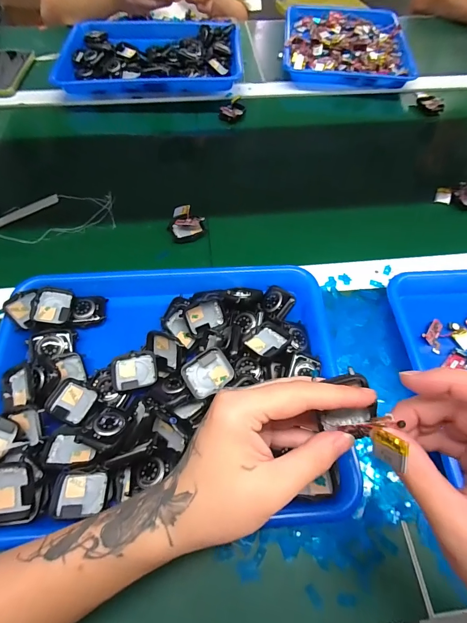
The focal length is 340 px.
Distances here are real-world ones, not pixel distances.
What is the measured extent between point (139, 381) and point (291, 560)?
0.662ft

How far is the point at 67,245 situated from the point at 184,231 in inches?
6.29

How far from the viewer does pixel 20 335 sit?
344 millimetres

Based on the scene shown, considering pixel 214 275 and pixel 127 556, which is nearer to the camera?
pixel 127 556

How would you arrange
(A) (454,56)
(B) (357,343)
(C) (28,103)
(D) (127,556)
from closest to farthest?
(D) (127,556) → (B) (357,343) → (C) (28,103) → (A) (454,56)

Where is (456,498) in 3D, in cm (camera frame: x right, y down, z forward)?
(11.5, 9.7, 17.3)

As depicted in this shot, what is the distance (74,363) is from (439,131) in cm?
124.5

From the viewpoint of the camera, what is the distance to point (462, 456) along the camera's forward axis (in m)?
0.21

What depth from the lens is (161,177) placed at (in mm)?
991

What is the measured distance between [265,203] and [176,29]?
0.56 meters

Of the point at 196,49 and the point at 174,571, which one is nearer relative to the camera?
the point at 174,571

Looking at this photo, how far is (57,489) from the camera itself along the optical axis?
27.8cm

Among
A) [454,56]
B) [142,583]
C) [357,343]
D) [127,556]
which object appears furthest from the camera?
[454,56]

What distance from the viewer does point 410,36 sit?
0.88m

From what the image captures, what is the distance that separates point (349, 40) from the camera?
0.68 meters

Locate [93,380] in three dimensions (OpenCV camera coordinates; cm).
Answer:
(-13.7, 6.8, 32.8)

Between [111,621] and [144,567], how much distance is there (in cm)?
10.6

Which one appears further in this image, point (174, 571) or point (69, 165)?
point (69, 165)

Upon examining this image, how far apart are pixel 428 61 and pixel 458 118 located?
218 mm

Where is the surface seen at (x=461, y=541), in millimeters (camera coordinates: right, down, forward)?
(113, 114, 167)

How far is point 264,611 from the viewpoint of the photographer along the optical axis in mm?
258

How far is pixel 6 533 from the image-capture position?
26.2 centimetres

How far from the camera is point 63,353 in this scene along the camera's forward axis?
1.100 ft
